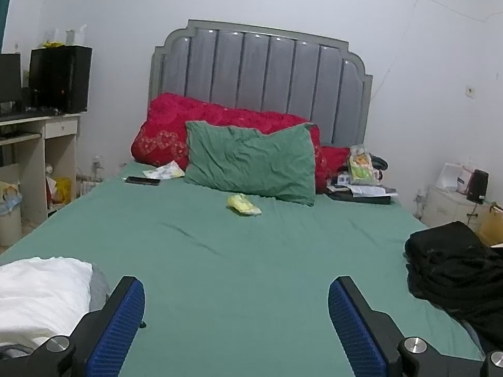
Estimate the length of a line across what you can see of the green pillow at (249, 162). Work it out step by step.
True size ~ 60.4 cm
Edges: (188, 161), (314, 164)
Size in the image = sqrt((314 - 188)**2 + (164 - 161)**2) = 126 px
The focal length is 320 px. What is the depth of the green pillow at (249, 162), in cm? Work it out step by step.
Depth = focal length * true size / size in the image = 320 * 60.4 / 126 = 153.4 cm
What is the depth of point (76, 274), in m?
0.39
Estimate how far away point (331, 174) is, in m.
1.60
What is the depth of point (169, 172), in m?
1.57
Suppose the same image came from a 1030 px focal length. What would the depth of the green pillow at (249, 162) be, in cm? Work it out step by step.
Depth = focal length * true size / size in the image = 1030 * 60.4 / 126 = 493.7 cm
